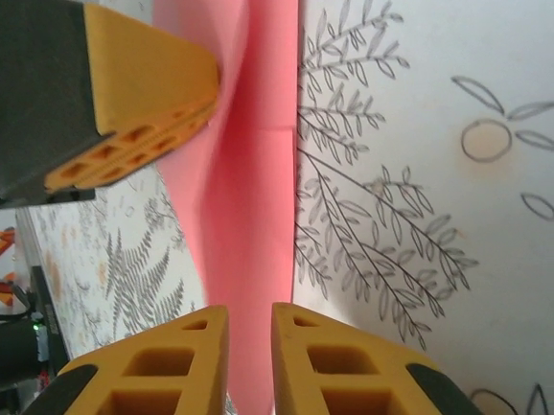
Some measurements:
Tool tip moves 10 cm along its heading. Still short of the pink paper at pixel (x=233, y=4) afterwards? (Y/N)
N
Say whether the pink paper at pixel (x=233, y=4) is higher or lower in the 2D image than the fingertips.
higher
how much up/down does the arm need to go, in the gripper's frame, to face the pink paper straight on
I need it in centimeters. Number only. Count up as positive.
7.1
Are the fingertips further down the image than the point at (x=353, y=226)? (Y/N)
Y
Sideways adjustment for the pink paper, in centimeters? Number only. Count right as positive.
-0.5
